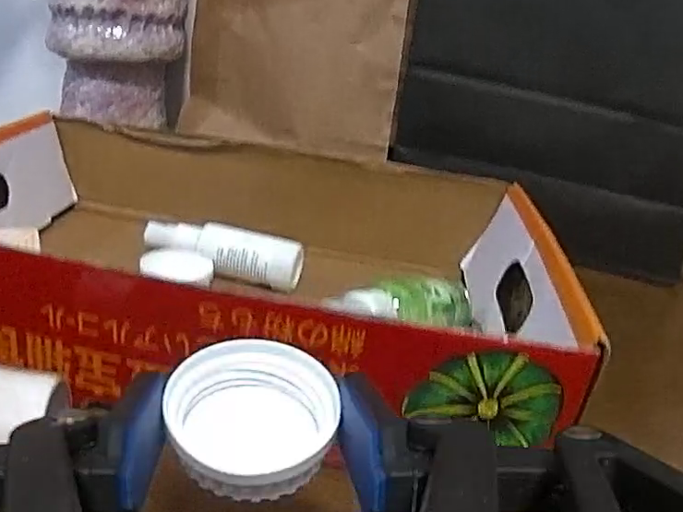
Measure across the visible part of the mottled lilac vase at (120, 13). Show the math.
Actual span ≈ 12.7 cm
Edge pixels: (50, 7), (185, 19)
Span in the image = √((185 − 50)² + (19 − 7)²) = 136 px
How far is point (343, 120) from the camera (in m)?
0.586
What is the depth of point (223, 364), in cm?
15.2
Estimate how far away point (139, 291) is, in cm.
24.5
